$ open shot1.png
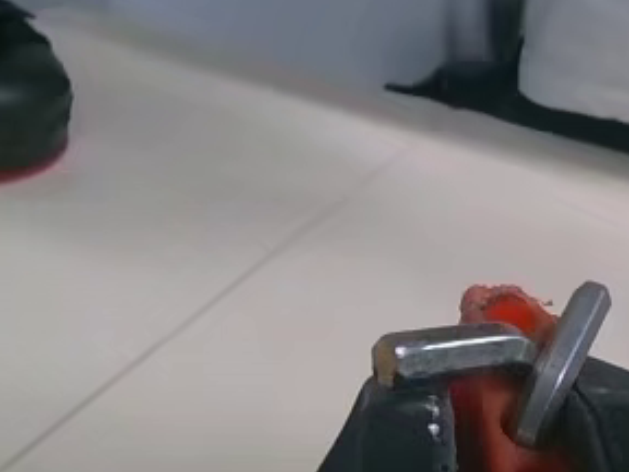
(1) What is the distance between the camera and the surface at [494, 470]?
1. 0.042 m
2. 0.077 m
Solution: 2
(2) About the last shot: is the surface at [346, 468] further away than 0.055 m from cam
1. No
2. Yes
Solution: 2
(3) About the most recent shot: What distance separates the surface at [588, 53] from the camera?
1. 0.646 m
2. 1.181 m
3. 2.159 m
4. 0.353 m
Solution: 1
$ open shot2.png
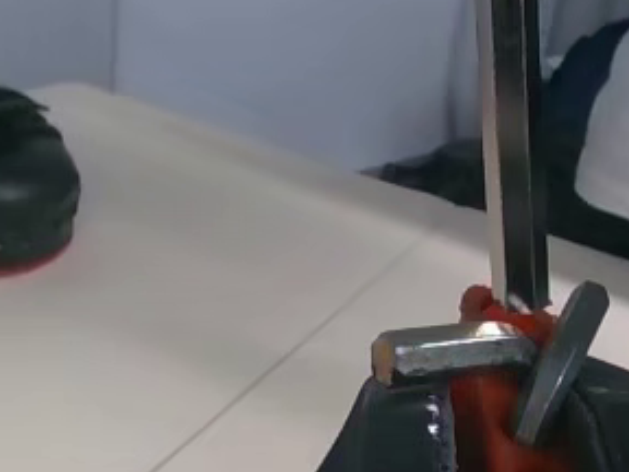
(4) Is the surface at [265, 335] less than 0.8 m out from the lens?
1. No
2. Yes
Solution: 2
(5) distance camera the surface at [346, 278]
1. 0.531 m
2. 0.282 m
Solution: 1
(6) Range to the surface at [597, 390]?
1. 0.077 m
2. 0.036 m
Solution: 1
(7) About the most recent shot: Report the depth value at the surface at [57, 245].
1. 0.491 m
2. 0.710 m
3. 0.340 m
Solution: 1
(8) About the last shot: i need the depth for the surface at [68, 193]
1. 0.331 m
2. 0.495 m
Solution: 2
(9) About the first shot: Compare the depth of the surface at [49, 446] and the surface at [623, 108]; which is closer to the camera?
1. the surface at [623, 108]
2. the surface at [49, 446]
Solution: 2
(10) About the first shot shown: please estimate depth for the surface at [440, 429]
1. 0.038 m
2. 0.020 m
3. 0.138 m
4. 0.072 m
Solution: 4
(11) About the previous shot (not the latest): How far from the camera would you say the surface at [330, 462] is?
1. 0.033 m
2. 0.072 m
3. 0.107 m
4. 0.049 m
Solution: 2
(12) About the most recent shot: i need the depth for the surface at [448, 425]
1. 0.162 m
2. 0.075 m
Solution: 2
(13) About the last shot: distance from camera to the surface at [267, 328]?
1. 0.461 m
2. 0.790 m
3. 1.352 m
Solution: 1
